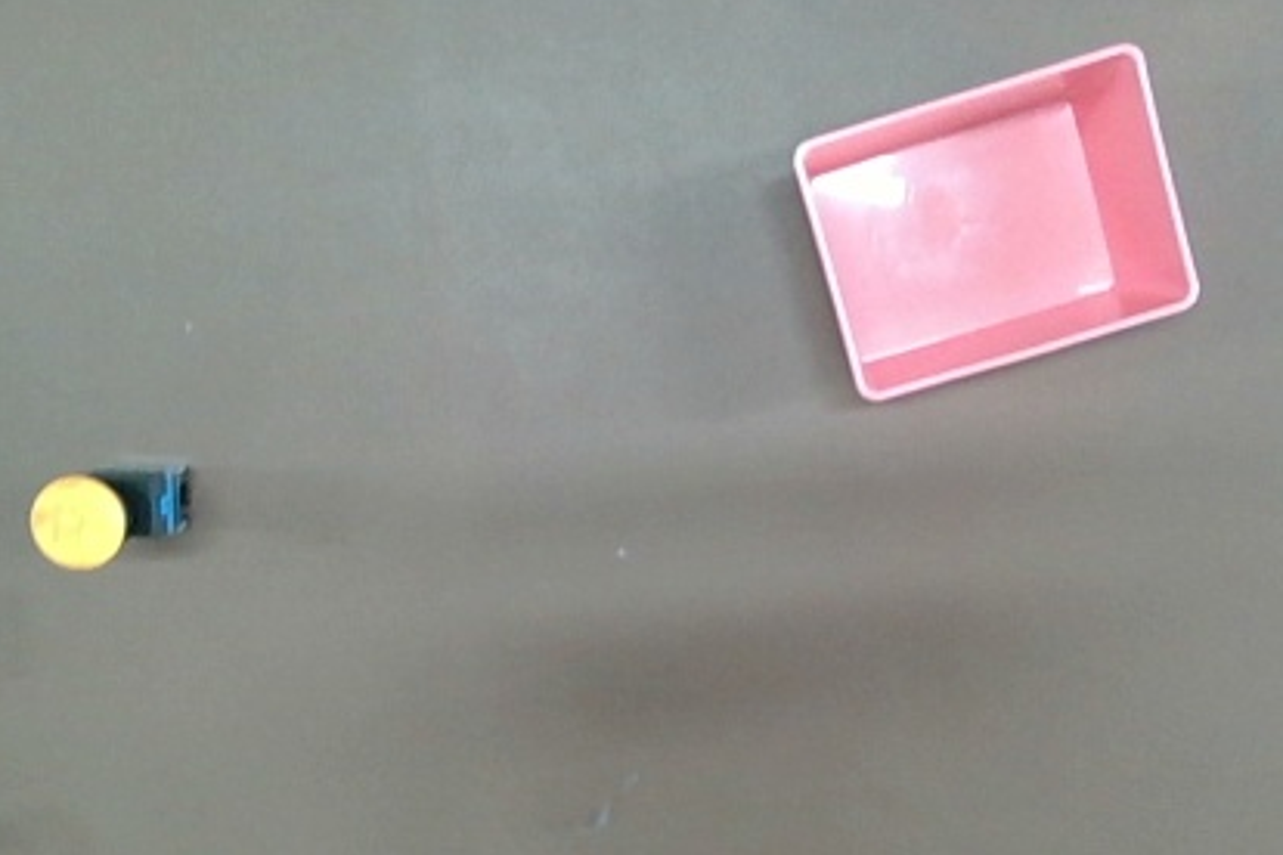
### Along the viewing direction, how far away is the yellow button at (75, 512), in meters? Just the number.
0.51

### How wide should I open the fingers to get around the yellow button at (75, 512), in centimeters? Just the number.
4

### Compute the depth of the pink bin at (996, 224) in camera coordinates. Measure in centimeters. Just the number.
55

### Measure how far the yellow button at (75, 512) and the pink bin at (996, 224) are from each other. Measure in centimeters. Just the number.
42

